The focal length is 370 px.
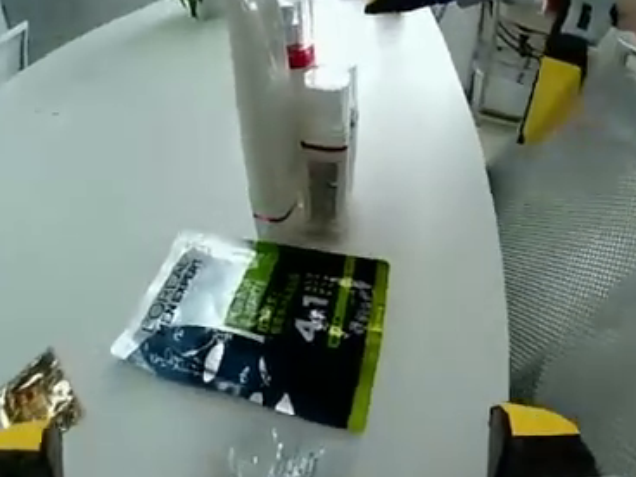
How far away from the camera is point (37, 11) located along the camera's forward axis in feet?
6.404

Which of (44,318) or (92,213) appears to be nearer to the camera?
(44,318)

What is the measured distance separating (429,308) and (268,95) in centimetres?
16.5

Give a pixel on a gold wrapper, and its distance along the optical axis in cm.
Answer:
[35,389], 17.3 cm

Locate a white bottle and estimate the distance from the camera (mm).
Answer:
[327,144], 210 mm

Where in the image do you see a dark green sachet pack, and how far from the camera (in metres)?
(263,332), 0.214 metres

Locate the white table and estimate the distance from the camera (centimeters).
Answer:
(56,196), 31.2 centimeters

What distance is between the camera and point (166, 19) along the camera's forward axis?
0.905m

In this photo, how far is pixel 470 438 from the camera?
0.173m

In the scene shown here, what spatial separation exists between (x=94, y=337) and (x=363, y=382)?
17.8 cm

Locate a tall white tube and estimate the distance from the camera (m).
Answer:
[261,94], 0.173 m

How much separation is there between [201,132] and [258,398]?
0.305 m

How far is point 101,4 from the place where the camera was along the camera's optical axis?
2022mm

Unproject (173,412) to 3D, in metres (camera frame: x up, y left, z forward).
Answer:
(-0.099, 0.079, 0.179)

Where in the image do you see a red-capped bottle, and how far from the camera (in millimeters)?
(299, 25), 201 millimeters

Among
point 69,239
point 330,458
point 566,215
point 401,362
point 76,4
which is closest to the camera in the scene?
point 330,458

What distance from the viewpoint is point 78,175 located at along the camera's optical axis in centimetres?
33.5

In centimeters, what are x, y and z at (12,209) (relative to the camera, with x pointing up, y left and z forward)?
(3.5, 33.2, 29.8)

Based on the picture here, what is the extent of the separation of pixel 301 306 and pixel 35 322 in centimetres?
20.2

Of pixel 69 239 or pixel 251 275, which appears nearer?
pixel 251 275

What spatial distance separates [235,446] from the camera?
16.8 centimetres

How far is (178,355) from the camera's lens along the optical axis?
0.660 feet

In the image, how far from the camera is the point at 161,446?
16.4cm
